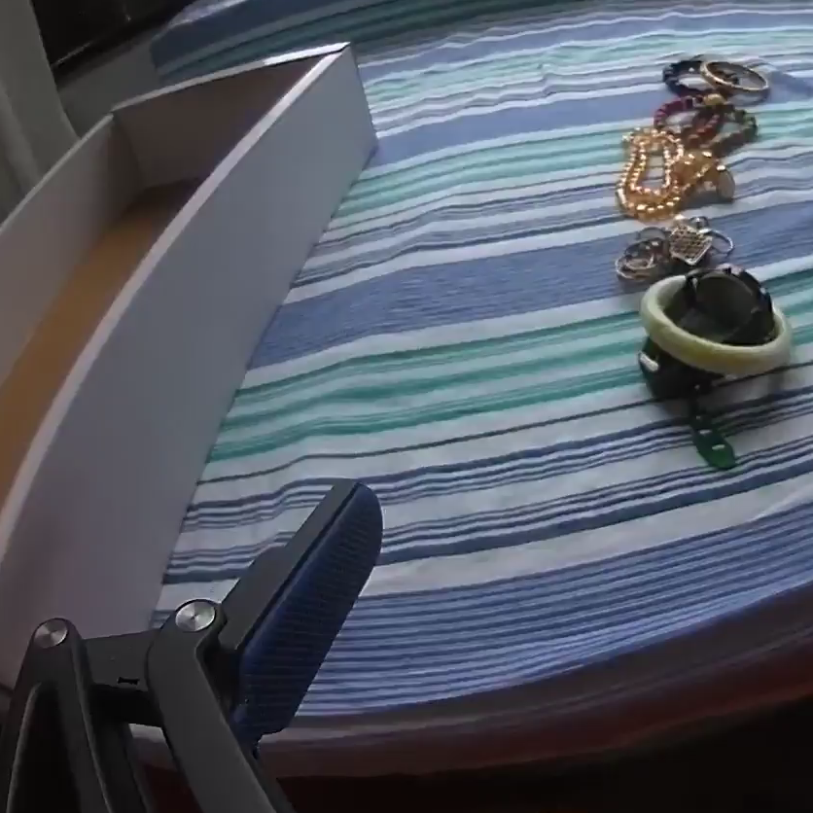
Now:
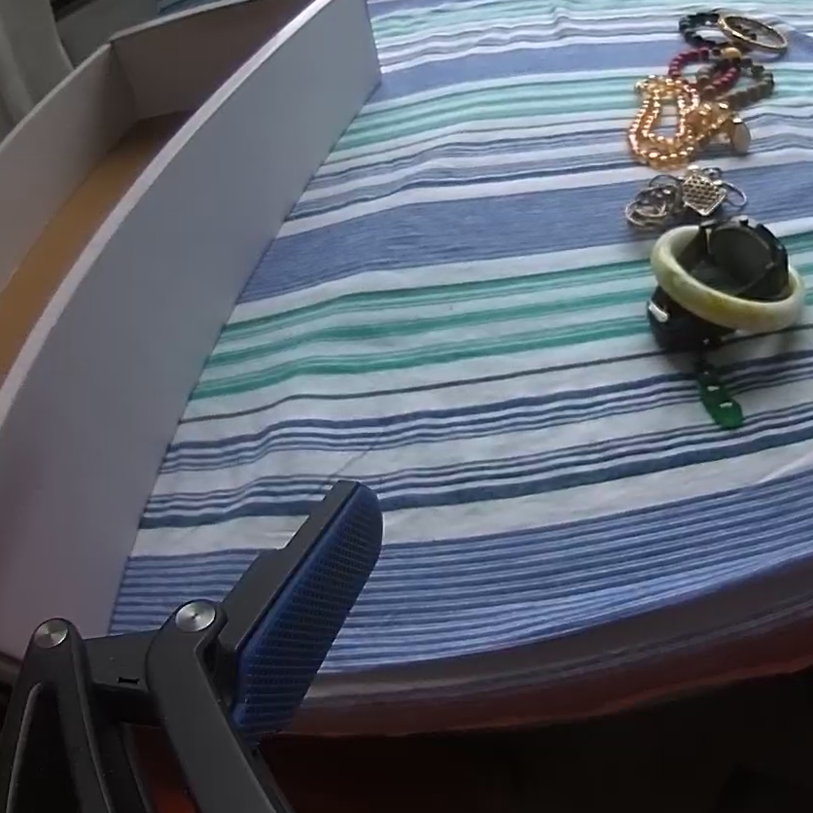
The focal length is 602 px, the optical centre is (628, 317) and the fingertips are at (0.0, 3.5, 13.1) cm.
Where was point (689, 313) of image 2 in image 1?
[679, 362]
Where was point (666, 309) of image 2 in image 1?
[657, 359]
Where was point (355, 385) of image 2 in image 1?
[365, 444]
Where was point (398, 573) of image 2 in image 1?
[412, 619]
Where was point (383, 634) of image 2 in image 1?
[400, 677]
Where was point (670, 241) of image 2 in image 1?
[657, 293]
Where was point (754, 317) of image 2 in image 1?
[741, 362]
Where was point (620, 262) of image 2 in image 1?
[612, 315]
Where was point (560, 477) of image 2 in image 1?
[562, 524]
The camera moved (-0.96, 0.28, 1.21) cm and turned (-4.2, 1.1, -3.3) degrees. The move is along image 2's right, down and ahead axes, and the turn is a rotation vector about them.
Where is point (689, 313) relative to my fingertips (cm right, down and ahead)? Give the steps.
In image 1: (679, 362)
Lens distortion: small
Without the rotation = (679, 362) rotated by (4.2, -1.1, 3.3) degrees = (666, 320)
Parallax in x = 666 - 689 = -23 px
Pixels from centre = 666 - 628 = 38 px
Depth = (focal length * move right - pixels from centre * move ahead) / parallax = (602 * (-0.96) - 38 * 1.21) / (-23) = (-577.92 - 45.98) / (-23) = -623.9 / (-23) = 27.1 cm
Right of the camera = (x - centre x) * depth / focal length = (689 - 628) * 27.1 / 602 = 2.7 cm
Down from the camera = (y - centre y) * depth / focal length = (313 - 317) * 27.1 / 602 = -0.2 cm
From the fingertips = (right, down, depth) - fingertips = (2.7, -0.2, 27.1) - (0.0, 3.5, 13.1) = (2.7, -3.7, 14.0) cm
Would closing now pinch that exact spot? no
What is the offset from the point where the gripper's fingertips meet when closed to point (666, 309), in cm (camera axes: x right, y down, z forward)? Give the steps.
In image 1: (657, 359)
Lens distortion: small
Without the rotation = (657, 359) rotated by (4.2, -1.1, 3.3) degrees = (644, 316)
Parallax in x = 644 - 666 = -22 px
Pixels from centre = 644 - 628 = 16 px
Depth = (focal length * move right - pixels from centre * move ahead) / parallax = (602 * (-0.96) - 16 * 1.21) / (-22) = (-577.92 - 19.36) / (-22) = -597.28 / (-22) = 27.1 cm
Right of the camera = (x - centre x) * depth / focal length = (666 - 628) * 27.1 / 602 = 1.7 cm
Down from the camera = (y - centre y) * depth / focal length = (309 - 317) * 27.1 / 602 = -0.4 cm
From the fingertips = (right, down, depth) - fingertips = (1.7, -0.4, 27.1) - (0.0, 3.5, 13.1) = (1.7, -3.9, 14.0) cm
Would closing now pinch that exact spot? no
